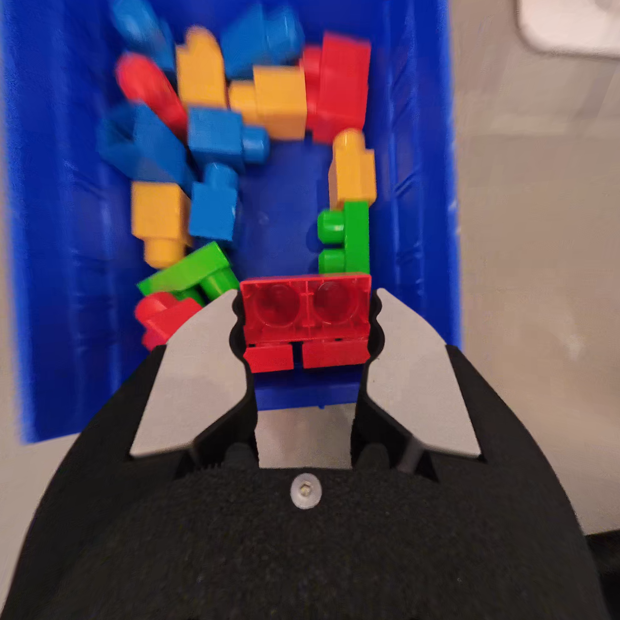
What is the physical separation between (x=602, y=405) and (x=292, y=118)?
0.403 m

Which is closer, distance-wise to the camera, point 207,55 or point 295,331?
point 295,331

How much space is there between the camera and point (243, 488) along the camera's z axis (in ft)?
0.162

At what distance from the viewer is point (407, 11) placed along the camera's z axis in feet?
0.531

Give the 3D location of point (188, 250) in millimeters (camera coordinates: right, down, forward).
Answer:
(-101, -49, 215)

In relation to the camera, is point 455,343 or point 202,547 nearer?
point 202,547

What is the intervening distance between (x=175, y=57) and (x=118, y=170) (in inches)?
3.69

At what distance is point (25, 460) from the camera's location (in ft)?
0.683

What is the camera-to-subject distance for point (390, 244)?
19.5 cm

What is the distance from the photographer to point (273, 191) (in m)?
0.227

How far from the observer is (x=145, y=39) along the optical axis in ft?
0.546

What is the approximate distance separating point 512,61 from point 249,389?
0.387 meters

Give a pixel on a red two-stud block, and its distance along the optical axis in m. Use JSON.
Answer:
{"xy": [305, 312], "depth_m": 0.129}

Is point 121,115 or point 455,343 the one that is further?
point 121,115

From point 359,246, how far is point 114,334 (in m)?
0.181

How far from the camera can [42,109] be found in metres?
0.130

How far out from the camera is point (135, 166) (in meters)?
0.171

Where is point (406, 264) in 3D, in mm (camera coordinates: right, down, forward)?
(66, -31, 178)

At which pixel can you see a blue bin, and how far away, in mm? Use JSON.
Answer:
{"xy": [50, 234], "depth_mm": 131}
